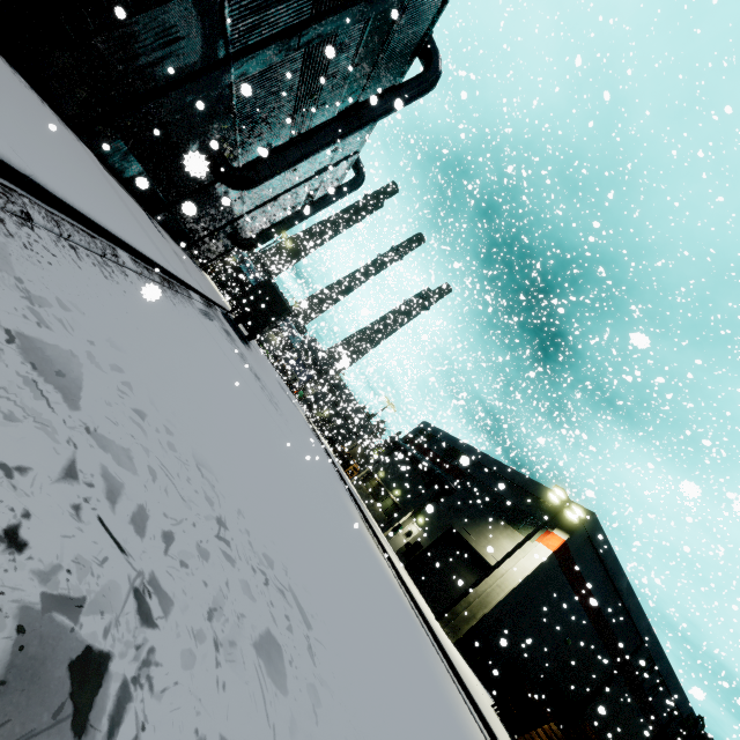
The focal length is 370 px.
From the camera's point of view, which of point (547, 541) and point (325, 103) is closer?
point (325, 103)

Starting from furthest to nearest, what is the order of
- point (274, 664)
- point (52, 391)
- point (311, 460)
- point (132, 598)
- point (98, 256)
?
point (311, 460) > point (98, 256) > point (274, 664) > point (52, 391) > point (132, 598)

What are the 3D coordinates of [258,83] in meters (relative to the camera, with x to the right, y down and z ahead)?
(-4.01, -10.29, 13.30)

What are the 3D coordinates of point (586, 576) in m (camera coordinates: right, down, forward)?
(13.08, 12.45, 22.33)

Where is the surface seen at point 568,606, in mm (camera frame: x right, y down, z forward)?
(11866, 14149, 22141)

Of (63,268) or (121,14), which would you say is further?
(121,14)

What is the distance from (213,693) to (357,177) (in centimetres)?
3428

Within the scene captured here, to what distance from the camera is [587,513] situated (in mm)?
21812

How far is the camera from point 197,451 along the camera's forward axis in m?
3.91

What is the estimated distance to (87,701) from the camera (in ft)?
4.35

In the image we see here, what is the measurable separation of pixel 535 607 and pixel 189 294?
79.9 feet

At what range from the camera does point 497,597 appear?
20469 mm

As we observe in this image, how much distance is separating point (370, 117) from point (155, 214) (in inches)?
447

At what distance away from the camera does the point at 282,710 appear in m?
2.38

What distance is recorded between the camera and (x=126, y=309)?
16.1 ft

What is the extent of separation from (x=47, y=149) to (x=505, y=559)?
77.4ft

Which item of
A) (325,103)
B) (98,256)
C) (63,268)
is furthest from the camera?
(325,103)

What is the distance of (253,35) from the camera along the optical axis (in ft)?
36.0

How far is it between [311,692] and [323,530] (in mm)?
5112

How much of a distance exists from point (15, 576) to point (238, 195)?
81.9ft

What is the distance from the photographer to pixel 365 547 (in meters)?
13.6

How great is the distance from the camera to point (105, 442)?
2.47 meters

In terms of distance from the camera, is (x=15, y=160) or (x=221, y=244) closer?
(x=15, y=160)
